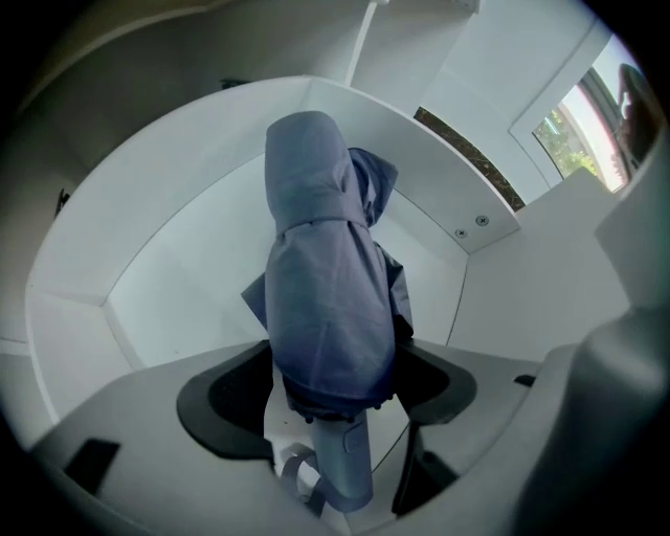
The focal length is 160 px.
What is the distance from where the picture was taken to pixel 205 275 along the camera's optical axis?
0.220m

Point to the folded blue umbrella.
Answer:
[324,304]

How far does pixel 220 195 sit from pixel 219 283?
0.193 metres

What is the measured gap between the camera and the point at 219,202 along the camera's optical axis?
0.887 ft

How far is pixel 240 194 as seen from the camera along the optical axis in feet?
0.943

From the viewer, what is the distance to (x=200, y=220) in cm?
24.8

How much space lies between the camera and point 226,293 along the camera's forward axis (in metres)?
0.221

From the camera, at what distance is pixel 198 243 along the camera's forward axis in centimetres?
23.3

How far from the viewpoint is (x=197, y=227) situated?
242mm

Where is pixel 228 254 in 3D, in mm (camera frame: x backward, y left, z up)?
(-242, 178, 19)

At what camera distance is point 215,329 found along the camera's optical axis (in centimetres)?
19.9

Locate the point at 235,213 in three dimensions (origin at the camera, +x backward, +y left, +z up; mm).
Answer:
(-271, 190, 104)

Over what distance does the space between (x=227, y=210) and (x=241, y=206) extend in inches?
1.11
